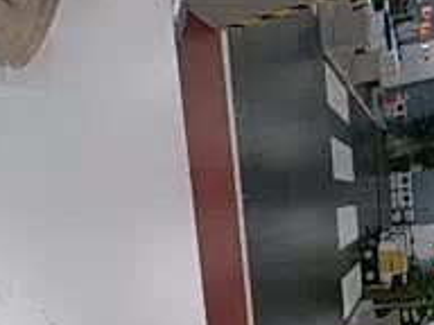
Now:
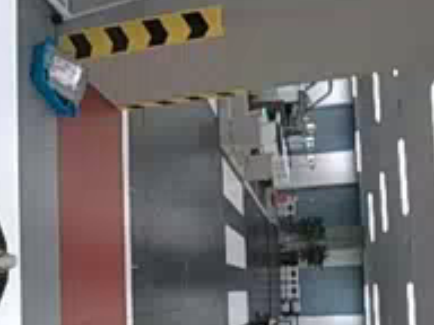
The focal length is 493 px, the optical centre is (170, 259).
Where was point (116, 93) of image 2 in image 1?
[214, 15]
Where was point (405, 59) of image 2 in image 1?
out of view
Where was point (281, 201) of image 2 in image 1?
[390, 102]
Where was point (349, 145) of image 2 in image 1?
out of view
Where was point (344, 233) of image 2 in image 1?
out of view
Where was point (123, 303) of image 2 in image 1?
[236, 232]
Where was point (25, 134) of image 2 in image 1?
hidden
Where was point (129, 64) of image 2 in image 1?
out of view
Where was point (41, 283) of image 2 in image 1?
hidden
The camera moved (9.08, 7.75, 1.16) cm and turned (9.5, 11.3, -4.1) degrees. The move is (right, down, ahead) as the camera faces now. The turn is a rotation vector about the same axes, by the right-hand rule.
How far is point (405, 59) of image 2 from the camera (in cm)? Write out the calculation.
Match in image 1: out of view, so can't triangulate
Depth ≈ 249.5 cm
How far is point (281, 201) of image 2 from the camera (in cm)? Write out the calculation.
Match in image 1: (390, 102)
Lens distortion: small
With the camera's turn undone = (390, 102) rotated by (-9.5, -11.3, 4.1) degrees = (283, 207)
Disparity in y = 207 - 201 = 6 px, too small to triangulate
Depth ≈ 1330.4 cm
